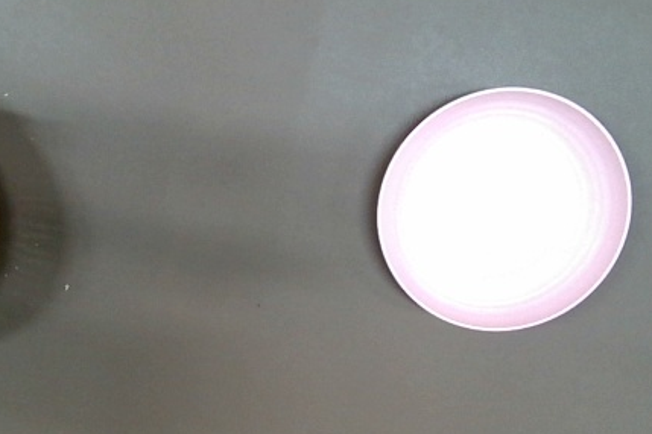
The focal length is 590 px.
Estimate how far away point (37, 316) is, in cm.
56.5
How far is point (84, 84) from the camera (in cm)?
50.4
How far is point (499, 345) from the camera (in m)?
0.52
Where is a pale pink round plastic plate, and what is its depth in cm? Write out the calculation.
Position in the image: (505, 198)
Endpoints: (379, 209), (629, 209)
Size in the image = 629 - 379 = 250 px
True size ≈ 19.6 cm
Depth = focal length · true size / size in the image = 590 · 19.6 / 250 = 46.3 cm
